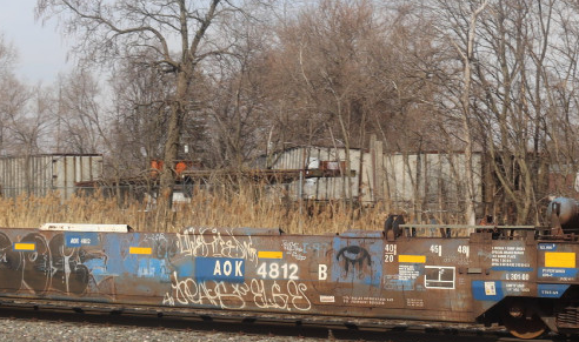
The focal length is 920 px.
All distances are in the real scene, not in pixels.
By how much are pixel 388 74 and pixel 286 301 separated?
67.1 feet

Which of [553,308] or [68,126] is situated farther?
[68,126]

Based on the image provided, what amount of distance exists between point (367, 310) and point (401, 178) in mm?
20268

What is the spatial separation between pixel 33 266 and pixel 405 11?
2307 centimetres

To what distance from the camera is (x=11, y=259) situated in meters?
16.7

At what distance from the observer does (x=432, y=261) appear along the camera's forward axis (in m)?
13.8

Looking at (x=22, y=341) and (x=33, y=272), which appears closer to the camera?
(x=22, y=341)

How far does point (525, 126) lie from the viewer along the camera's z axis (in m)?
31.9

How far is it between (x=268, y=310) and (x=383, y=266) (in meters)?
2.15

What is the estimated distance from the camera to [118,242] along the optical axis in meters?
16.0

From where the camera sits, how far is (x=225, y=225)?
21606mm

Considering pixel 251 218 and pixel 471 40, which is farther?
pixel 471 40

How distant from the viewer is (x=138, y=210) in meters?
24.2

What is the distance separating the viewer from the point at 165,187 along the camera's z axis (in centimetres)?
3316

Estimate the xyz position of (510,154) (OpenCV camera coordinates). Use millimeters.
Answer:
(7563, -568, 31841)

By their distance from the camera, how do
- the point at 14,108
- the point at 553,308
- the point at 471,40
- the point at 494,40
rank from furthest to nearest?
the point at 14,108
the point at 494,40
the point at 471,40
the point at 553,308

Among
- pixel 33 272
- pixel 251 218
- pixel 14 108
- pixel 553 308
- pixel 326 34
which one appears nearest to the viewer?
pixel 553 308

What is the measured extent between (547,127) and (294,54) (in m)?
14.0

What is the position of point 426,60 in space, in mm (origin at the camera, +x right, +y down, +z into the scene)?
(4867, -3934, 32902)

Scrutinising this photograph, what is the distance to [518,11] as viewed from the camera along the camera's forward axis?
114ft

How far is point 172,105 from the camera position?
34927 millimetres

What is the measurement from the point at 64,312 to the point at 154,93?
22292 mm

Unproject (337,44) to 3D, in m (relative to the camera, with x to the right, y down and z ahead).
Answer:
(2.17, -5.81, 42.18)
